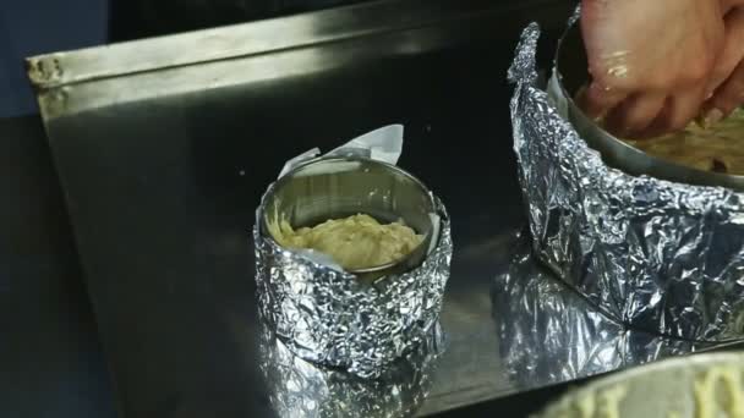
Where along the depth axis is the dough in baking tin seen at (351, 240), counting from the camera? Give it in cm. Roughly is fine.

96 centimetres

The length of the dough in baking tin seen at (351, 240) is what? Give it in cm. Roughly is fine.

9 centimetres

